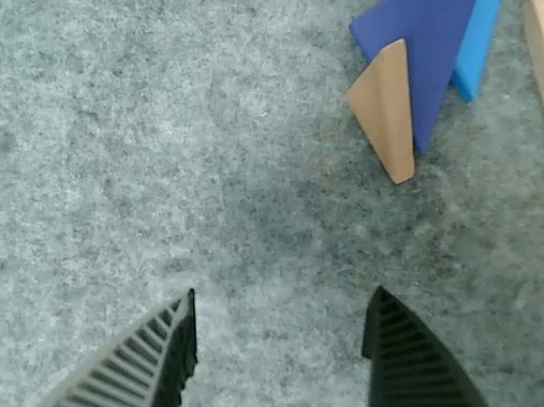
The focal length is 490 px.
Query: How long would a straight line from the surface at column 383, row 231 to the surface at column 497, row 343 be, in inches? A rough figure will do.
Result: Approximately 2 inches
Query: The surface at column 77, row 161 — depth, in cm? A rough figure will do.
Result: Approximately 15 centimeters
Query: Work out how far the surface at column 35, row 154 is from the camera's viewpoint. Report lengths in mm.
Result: Approximately 153 millimeters
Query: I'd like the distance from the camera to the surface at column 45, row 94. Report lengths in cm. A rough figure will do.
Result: Approximately 15 centimeters
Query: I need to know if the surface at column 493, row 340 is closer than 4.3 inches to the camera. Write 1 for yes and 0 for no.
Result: 0
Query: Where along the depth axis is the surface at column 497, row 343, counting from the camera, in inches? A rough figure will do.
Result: Approximately 6 inches
